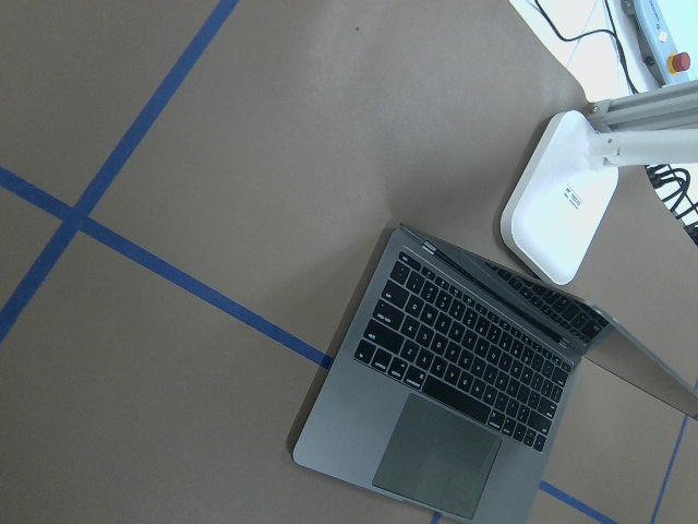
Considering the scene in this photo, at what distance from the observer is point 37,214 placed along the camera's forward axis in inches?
12.00

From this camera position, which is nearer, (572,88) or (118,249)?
(118,249)

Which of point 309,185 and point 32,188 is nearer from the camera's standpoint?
point 32,188

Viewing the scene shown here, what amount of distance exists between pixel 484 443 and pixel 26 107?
47.1 centimetres

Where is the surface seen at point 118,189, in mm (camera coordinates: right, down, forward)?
(-149, -48, 328)

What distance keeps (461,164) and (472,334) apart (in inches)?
6.45

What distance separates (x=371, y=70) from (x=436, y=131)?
0.084 meters

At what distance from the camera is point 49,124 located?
12.04 inches

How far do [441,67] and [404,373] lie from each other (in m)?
0.280

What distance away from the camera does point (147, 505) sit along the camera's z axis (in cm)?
34.5

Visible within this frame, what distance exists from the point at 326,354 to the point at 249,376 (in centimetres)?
6.7

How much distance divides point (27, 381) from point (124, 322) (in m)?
0.064

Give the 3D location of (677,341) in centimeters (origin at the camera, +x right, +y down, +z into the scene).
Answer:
(46.0, 10.8, 70.6)

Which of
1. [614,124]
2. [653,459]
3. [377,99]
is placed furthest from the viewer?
[653,459]

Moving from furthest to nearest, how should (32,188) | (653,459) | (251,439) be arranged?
(653,459)
(251,439)
(32,188)

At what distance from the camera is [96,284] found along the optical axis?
323 millimetres

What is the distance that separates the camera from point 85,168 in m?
0.317

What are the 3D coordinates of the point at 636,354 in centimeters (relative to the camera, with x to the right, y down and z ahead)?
(17.8, 5.6, 31.3)

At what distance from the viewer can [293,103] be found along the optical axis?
0.389 m

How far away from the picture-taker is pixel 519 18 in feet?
1.688

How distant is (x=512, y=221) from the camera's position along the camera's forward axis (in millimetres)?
502

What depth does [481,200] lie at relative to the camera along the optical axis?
49.8cm
